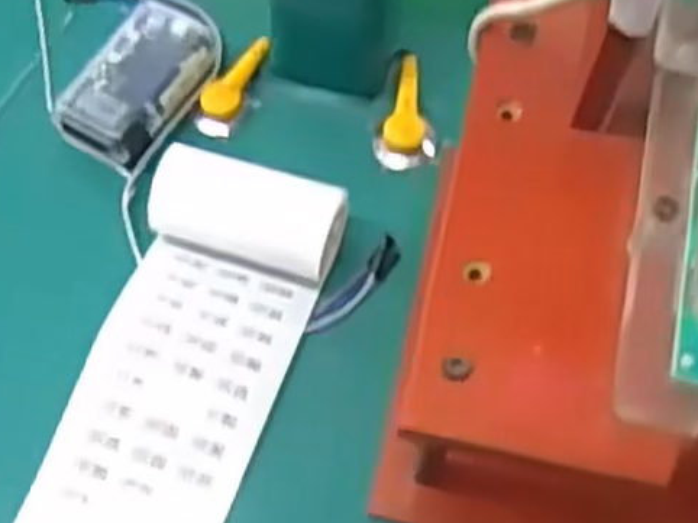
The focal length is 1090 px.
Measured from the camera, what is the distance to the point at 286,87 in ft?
1.464

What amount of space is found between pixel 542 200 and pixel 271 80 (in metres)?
0.167

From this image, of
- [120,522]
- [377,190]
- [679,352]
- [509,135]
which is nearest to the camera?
[679,352]

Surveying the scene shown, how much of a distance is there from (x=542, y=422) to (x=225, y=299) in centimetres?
14.7

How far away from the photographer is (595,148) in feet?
1.055

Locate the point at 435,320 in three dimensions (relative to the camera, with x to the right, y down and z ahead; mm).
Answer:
(23, 16, 296)

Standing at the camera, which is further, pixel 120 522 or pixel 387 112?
pixel 387 112

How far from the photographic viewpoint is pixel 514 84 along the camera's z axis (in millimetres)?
331

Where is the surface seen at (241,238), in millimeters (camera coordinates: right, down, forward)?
(-39, -8, 391)

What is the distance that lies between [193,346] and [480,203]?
12.2cm

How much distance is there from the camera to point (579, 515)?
0.358m

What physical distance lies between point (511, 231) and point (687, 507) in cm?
11.6

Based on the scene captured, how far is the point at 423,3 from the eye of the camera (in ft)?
1.450

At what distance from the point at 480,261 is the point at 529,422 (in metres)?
0.047

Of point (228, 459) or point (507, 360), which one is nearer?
point (507, 360)

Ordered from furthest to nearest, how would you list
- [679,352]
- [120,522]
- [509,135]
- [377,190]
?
[377,190], [120,522], [509,135], [679,352]

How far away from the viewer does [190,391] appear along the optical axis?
0.374 meters

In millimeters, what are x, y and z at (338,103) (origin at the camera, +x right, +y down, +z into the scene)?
(-5, -63, 444)

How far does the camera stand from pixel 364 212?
42.2 centimetres

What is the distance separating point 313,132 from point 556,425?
0.195 metres

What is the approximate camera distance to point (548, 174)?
319mm

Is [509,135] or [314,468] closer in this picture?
[509,135]

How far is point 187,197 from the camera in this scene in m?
0.391
